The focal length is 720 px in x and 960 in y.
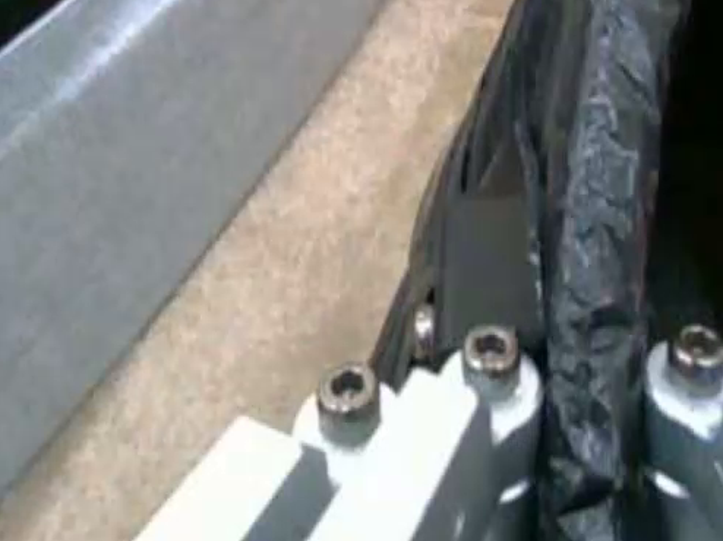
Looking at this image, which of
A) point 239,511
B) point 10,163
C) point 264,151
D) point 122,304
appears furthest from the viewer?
point 264,151

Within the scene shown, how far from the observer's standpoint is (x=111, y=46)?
427 mm

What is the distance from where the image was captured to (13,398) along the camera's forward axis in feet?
1.536

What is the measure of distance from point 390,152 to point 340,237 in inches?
3.00

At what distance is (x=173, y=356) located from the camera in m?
0.533

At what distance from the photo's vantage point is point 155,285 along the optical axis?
53.1cm

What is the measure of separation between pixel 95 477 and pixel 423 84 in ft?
1.125

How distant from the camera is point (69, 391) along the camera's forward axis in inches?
19.72

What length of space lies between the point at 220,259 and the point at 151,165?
99 mm

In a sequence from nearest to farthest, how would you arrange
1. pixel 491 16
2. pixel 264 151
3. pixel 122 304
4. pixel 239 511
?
1. pixel 239 511
2. pixel 122 304
3. pixel 264 151
4. pixel 491 16

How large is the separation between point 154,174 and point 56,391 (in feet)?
0.386

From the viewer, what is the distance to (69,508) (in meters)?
0.489

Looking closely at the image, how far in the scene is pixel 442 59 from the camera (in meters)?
0.648

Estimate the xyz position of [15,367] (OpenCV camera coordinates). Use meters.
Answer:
(-0.197, 0.040, 0.458)

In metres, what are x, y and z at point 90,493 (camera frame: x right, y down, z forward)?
(-0.166, 0.103, 0.492)

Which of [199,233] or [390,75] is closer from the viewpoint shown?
[199,233]

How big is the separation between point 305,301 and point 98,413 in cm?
14.4

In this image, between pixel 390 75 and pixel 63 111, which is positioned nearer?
pixel 63 111

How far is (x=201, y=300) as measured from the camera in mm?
551

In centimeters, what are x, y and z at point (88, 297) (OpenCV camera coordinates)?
(-16.7, 1.1, 48.2)

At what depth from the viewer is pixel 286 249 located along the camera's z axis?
564mm

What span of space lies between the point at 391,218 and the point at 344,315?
0.075 m
